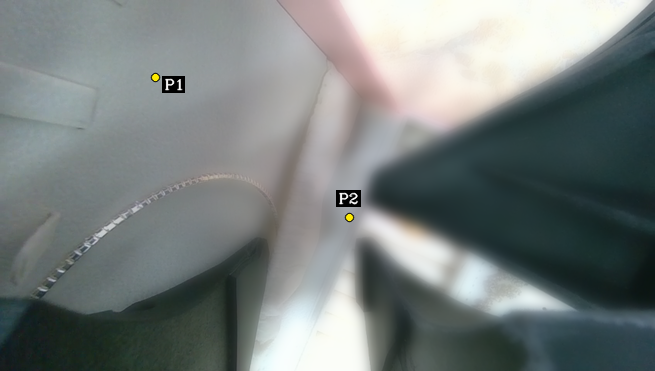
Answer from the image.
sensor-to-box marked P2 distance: 7 inches
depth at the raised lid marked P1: 3 inches
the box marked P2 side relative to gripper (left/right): right
